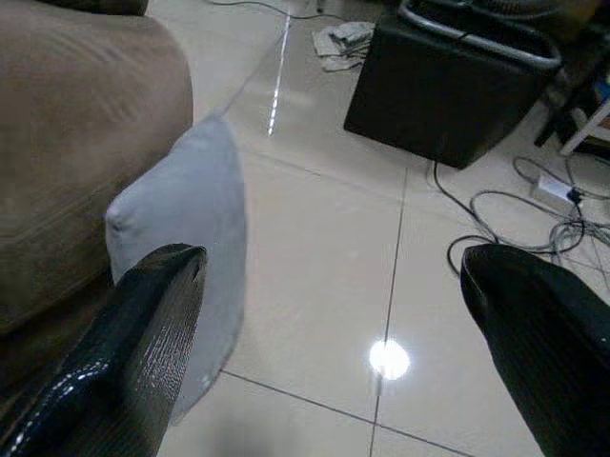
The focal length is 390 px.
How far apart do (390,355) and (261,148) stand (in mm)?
597

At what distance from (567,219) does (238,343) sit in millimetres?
958

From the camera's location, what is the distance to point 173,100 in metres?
0.560

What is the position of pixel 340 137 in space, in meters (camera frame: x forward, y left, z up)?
(1.110, -0.103, 0.252)

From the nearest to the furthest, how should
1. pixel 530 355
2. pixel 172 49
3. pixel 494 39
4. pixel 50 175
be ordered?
pixel 530 355, pixel 50 175, pixel 172 49, pixel 494 39

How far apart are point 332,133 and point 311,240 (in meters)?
0.392

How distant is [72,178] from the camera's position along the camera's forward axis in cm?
42.5

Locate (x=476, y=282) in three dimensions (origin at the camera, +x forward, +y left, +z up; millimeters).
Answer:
(95, -42, -14)

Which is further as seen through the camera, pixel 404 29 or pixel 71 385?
pixel 404 29

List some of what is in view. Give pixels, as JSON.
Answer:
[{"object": "grey pillow", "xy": [187, 238]}]

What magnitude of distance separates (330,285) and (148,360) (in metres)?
0.752

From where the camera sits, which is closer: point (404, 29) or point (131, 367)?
point (131, 367)

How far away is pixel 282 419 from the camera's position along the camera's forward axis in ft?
2.087

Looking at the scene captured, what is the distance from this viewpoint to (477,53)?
89.7 cm

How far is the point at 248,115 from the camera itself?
1.094 metres

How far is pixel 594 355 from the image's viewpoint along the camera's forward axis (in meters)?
0.061

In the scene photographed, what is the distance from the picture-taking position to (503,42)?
0.909 metres

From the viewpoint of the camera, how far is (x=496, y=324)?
8.7 centimetres
